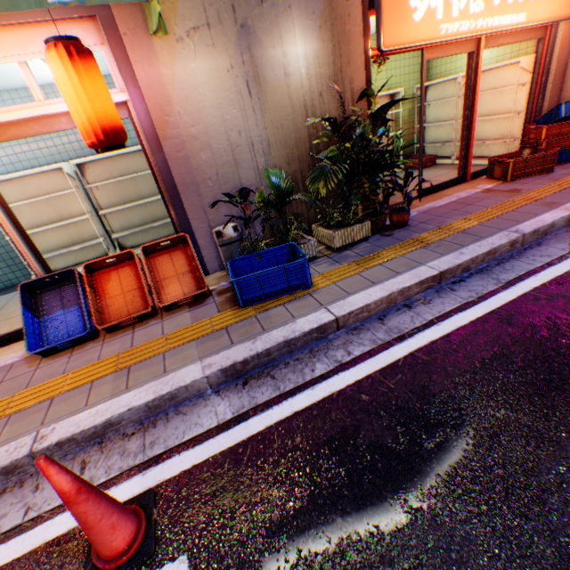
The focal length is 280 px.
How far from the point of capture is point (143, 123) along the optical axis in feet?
11.3

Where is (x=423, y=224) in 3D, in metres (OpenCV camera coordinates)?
(2.18, -0.95, 4.50)

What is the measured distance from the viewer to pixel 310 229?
192 inches

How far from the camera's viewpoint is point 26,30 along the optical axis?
2848 millimetres

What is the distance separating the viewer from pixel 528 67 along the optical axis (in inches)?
226

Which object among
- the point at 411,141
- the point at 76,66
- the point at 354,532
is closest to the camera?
the point at 354,532

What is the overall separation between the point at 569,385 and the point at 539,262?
192cm

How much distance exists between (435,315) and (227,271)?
9.03ft

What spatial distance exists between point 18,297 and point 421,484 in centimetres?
698

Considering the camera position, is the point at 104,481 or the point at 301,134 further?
the point at 301,134

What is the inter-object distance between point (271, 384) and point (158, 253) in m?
2.59

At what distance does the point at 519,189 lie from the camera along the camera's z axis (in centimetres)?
501

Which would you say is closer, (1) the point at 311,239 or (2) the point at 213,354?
(2) the point at 213,354

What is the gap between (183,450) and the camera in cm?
219

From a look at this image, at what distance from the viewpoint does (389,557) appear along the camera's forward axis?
144 centimetres

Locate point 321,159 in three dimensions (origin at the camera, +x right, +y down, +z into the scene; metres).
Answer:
(0.57, -1.97, 4.48)

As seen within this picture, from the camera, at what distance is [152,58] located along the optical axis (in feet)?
10.7

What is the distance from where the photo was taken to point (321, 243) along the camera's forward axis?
469 centimetres

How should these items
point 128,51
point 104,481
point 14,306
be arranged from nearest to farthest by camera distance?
point 104,481
point 128,51
point 14,306

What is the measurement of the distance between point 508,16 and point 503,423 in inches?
256

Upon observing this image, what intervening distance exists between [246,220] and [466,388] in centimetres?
296

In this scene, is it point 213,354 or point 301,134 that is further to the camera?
point 301,134

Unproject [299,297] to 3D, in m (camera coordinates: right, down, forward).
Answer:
(0.17, 0.15, 3.36)
